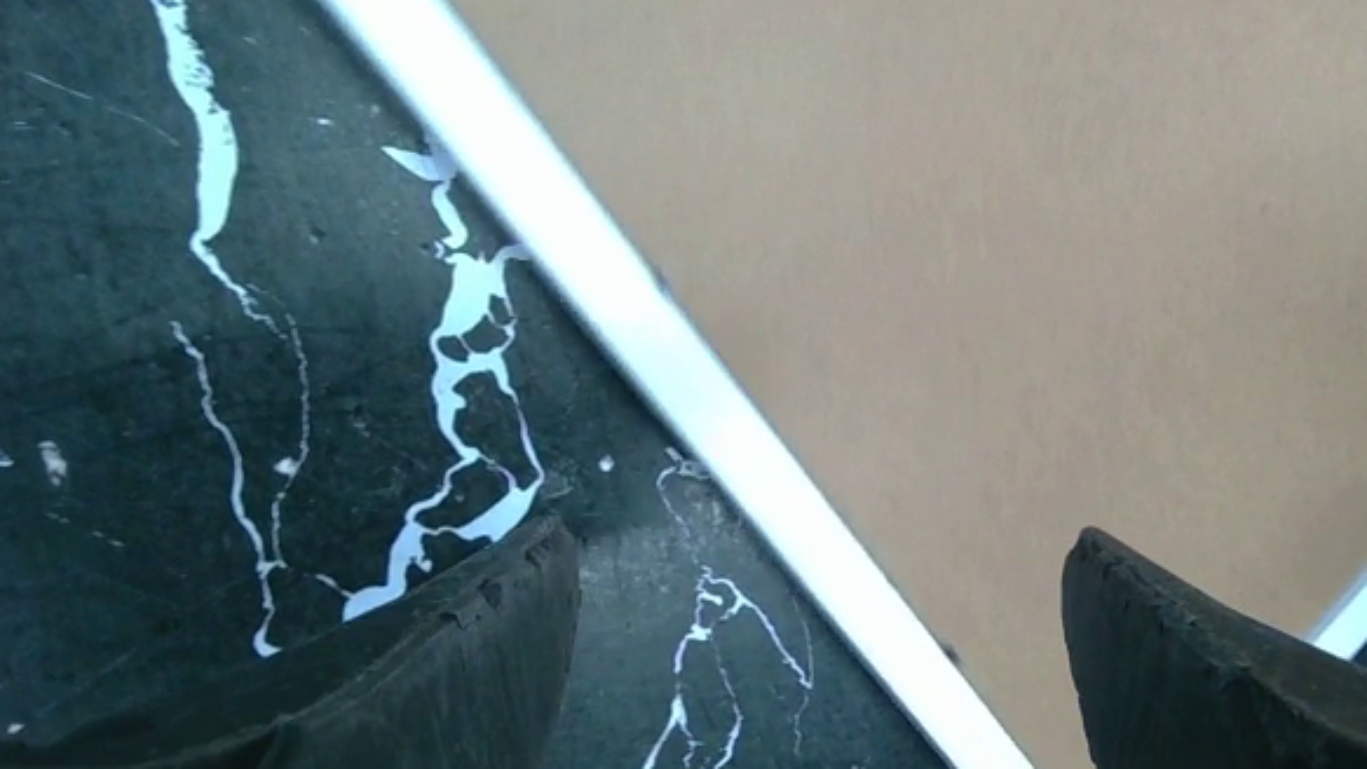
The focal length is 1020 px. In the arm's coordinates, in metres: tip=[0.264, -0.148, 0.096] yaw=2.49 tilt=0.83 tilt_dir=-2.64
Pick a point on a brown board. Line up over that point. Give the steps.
Brown board: at (1131, 162)
Where the gripper would land: (671, 460)
Gap right in the image ≈ 0.113 m
Gap up in the image ≈ 0.068 m
Image right, in the arm's axes = (cos(yaw), sin(yaw)) = (cos(2.49), sin(2.49)) = (-0.795, 0.606)
Image up, in the arm's axes = (-sin(yaw), cos(yaw)) = (-0.606, -0.795)
Move = gap right × image right + gap up × image up = 0.113 × (-0.795, 0.606) + 0.068 × (-0.606, -0.795) = (-0.131, 0.014) m
Goal = tip + move = (0.264, -0.148) + (-0.131, 0.014) = (0.133, -0.134) m
Distance to move = √((-0.131)² + 0.014²) = 0.132 m
Lined up already (within 0.02 m)? 0.132 ≥ 0.02, so no
